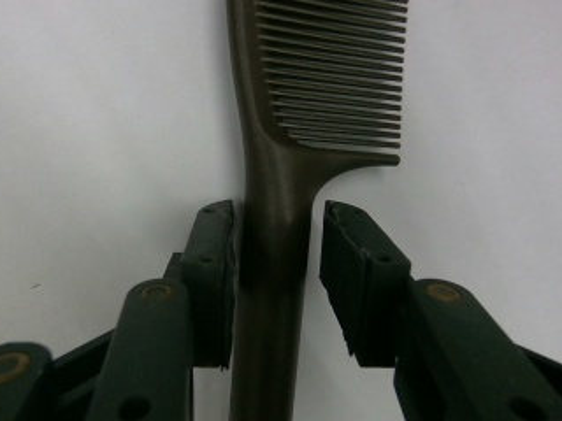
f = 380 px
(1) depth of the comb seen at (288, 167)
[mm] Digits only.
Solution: 84
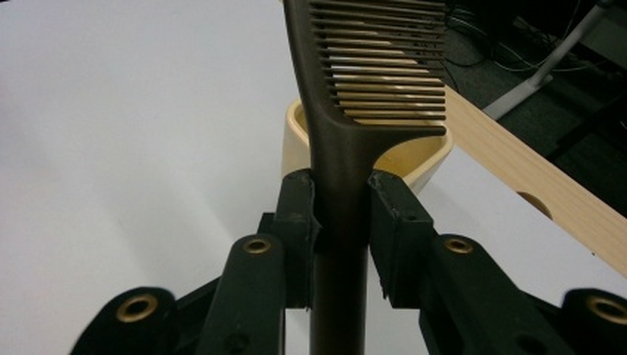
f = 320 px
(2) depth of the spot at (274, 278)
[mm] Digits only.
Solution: 61
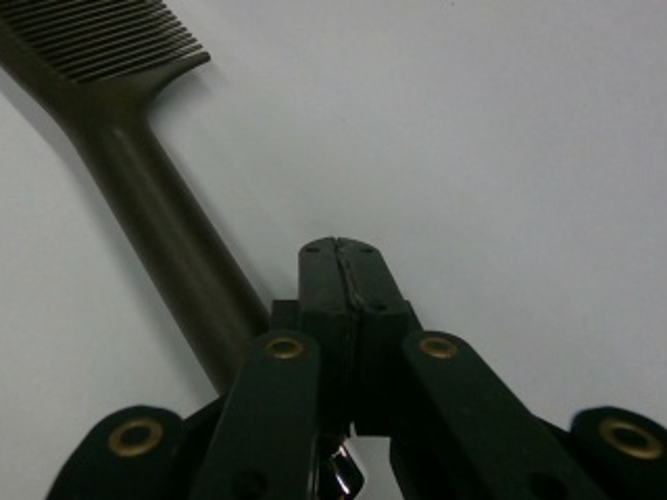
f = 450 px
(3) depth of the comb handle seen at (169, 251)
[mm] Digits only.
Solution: 89
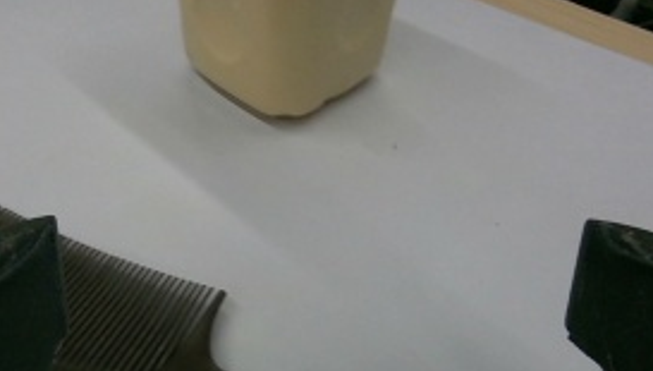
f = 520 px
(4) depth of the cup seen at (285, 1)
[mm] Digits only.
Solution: 196
